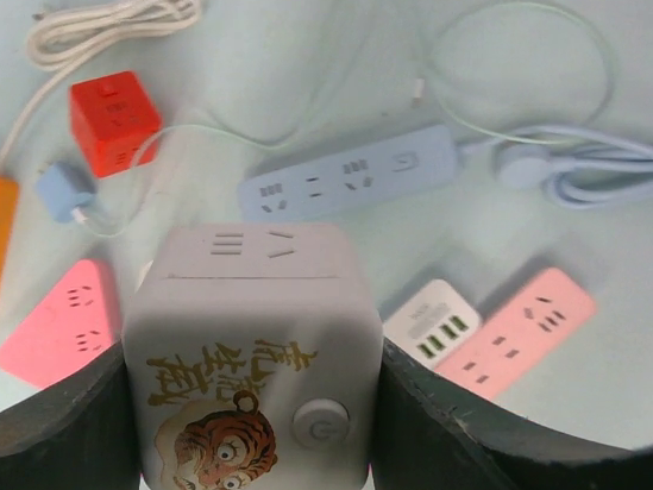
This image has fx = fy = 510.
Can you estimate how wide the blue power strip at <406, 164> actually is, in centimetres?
approx. 4.5 centimetres
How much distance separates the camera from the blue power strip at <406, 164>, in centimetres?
approx. 38.9 centimetres
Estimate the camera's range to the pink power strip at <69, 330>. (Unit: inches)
approx. 18.7 inches
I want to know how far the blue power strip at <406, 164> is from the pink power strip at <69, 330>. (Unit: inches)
approx. 12.9 inches
